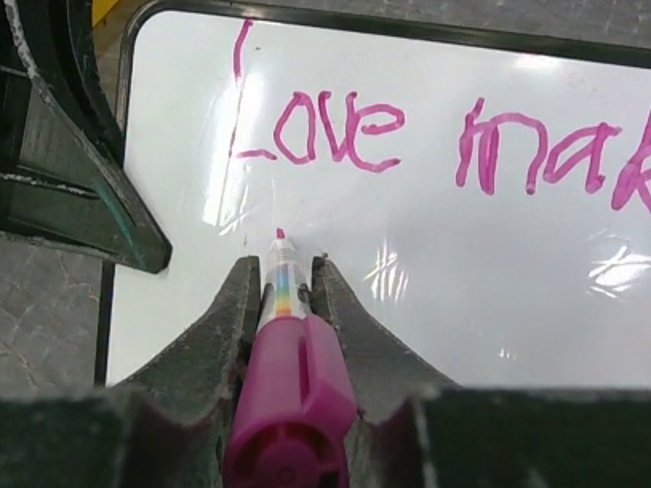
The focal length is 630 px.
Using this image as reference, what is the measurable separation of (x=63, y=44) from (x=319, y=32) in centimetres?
10.8

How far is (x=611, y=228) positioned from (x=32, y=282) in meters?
0.309

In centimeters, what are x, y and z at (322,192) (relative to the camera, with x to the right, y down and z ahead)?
(-0.1, -1.8, 21.6)

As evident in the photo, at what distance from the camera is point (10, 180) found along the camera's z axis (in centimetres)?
22.6

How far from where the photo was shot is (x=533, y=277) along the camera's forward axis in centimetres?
19.9

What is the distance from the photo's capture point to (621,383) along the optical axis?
19.7 centimetres

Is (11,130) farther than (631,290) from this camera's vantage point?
Yes

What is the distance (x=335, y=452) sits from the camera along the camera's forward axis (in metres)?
0.070

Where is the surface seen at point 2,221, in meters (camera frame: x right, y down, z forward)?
(-0.126, -0.009, 0.237)

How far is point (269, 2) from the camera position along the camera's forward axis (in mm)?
418

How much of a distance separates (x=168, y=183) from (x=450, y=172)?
10.5 centimetres

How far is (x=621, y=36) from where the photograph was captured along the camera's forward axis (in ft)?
1.162

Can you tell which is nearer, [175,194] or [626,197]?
[626,197]

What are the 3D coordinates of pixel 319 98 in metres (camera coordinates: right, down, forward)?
(-0.002, -0.049, 0.209)

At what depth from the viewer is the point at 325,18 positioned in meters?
0.204

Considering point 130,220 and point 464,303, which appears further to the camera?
point 130,220

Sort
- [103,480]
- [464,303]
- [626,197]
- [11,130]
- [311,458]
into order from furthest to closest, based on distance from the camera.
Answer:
[11,130] → [464,303] → [626,197] → [311,458] → [103,480]

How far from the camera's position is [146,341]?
0.252m

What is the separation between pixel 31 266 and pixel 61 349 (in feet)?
0.196

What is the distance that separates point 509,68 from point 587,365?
0.095 metres

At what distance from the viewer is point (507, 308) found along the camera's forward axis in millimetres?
204

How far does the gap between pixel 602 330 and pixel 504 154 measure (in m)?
0.061

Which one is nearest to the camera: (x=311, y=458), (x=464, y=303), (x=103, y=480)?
(x=103, y=480)
